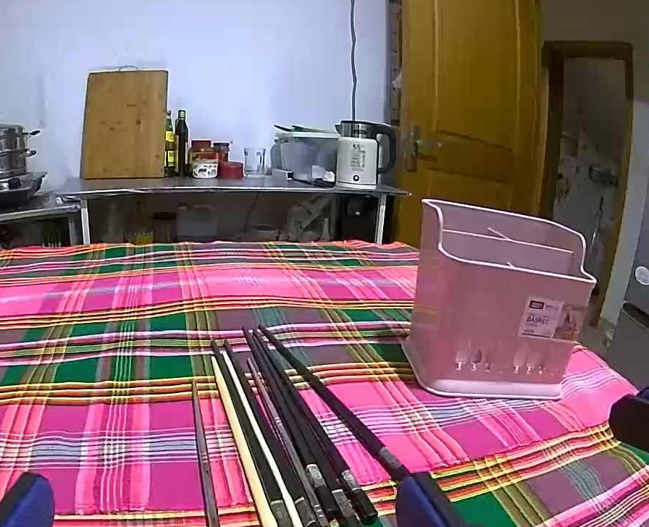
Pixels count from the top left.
Measured from the camera, the spot at (284, 106) is 1.799m away.
Depth-wise, the spot at (38, 201) exceeds the spot at (488, 472) by 0.899m.
The spot at (505, 449) is at a depth of 0.275m.
The distance from the camera to the spot at (88, 28) is 1.395m.
The camera sees the spot at (206, 460) at a depth of 0.234m.
The camera sees the spot at (24, 188) at a depth of 1.087m.
The direct distance between the spot at (284, 106) and the spot at (488, 472) works out to 1.756m.
